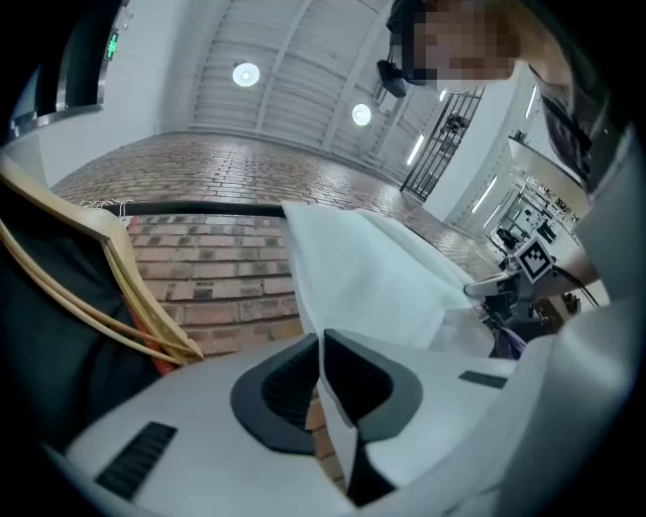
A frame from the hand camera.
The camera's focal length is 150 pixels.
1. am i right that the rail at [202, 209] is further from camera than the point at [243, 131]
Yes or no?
No.
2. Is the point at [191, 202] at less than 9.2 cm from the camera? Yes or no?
No.
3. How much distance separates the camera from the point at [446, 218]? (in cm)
273 cm.
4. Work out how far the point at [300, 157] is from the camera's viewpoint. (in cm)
215 cm.
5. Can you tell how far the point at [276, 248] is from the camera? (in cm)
49 cm.
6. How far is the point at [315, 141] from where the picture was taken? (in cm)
378 cm.
